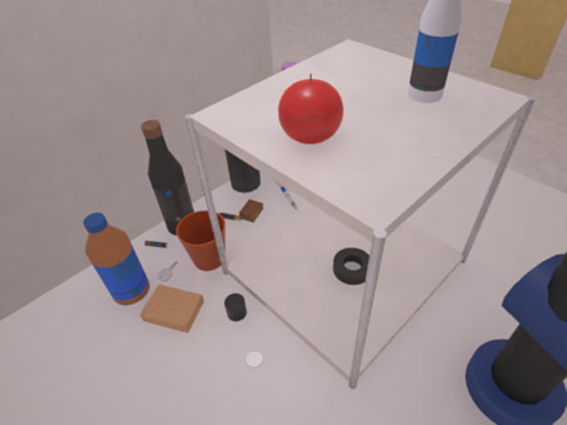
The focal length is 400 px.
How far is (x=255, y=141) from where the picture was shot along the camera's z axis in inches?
17.79

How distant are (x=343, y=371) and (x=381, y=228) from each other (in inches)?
11.80

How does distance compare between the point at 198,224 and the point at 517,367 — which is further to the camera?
the point at 198,224

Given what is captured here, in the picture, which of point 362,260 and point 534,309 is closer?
point 534,309

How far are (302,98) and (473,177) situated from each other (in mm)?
612

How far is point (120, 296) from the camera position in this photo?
0.658 metres

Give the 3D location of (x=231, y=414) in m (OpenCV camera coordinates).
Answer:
(-0.070, 0.273, 0.546)

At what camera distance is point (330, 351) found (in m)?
0.586

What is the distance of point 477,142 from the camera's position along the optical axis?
16.96 inches

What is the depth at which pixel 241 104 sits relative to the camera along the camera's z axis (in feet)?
1.680

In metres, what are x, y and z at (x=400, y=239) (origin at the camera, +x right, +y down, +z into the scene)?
(0.212, 0.049, 0.731)

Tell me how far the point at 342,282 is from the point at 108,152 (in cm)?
70.8

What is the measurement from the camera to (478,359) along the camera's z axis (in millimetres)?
548

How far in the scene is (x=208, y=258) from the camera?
2.255 feet

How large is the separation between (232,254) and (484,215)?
428mm

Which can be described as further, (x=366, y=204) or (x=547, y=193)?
(x=547, y=193)

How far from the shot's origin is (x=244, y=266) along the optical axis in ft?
2.306
